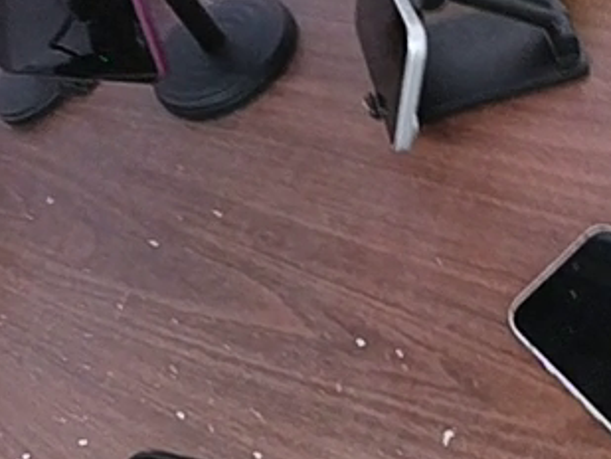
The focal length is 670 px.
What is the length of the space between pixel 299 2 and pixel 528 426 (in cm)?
33.9

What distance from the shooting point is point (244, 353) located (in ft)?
1.18

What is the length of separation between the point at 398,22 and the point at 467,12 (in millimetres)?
121

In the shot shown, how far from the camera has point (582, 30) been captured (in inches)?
14.60

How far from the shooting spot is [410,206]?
14.18 inches

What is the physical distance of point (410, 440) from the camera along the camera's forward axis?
0.990 ft

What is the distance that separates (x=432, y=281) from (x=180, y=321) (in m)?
0.15

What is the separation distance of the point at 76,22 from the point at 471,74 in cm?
22.1

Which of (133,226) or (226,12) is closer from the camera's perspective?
(133,226)

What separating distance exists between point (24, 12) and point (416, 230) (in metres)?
0.25

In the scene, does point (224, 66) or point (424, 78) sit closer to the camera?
point (424, 78)

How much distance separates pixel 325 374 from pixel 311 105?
176 millimetres

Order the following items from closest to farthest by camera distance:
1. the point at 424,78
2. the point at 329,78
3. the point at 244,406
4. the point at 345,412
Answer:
the point at 345,412, the point at 244,406, the point at 424,78, the point at 329,78

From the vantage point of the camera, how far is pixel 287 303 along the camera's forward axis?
1.190 feet

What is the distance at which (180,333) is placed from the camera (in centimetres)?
38.3

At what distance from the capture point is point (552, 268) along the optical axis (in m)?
0.30

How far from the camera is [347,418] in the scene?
319 millimetres

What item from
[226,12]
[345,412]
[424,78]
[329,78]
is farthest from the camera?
[226,12]

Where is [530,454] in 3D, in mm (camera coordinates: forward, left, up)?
(276, -100, -100)

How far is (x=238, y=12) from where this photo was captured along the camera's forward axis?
1.549 feet

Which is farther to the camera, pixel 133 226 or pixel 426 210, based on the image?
pixel 133 226

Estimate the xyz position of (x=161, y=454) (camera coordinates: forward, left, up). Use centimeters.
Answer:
(34.9, 8.1, -12.1)

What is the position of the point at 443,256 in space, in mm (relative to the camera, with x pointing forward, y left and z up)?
(339, -71, -13)
